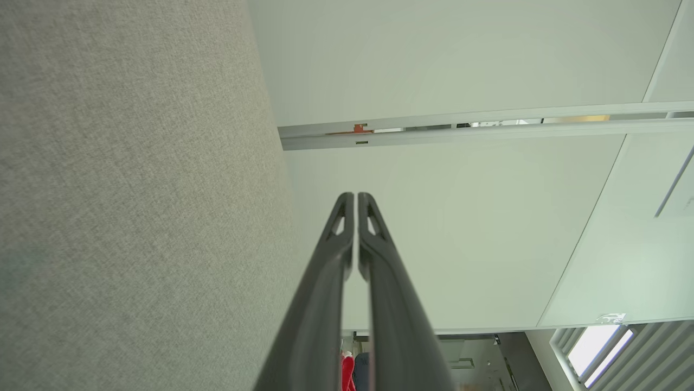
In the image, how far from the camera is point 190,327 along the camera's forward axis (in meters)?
0.197

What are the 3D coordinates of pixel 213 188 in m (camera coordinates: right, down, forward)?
(-0.116, 0.002, 0.230)

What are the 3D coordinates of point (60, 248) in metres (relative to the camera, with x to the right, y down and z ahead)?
(-0.137, 0.030, 0.119)

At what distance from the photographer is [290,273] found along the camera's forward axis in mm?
406

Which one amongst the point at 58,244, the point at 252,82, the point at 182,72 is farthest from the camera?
the point at 252,82

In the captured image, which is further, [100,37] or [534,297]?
[534,297]

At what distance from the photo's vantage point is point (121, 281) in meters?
0.148

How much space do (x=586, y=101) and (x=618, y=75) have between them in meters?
0.083

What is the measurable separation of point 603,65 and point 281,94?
78.9 centimetres

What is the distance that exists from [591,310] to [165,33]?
159.8 cm

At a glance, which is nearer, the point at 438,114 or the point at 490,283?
the point at 438,114

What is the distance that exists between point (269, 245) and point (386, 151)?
0.501 metres

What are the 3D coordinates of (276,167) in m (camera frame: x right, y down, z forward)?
(-0.099, -0.027, 0.374)

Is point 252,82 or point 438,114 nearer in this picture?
point 252,82

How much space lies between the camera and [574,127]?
679 mm

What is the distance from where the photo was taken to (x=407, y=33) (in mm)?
599

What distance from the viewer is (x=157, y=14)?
17.8 centimetres

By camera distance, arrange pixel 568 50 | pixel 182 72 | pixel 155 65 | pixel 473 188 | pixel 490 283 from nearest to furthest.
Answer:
pixel 155 65, pixel 182 72, pixel 568 50, pixel 473 188, pixel 490 283

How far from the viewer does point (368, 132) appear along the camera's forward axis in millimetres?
731

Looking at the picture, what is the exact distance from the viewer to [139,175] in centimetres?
16.1

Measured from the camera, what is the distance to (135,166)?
15.9 cm

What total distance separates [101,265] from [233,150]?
151mm

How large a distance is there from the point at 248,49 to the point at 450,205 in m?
0.722
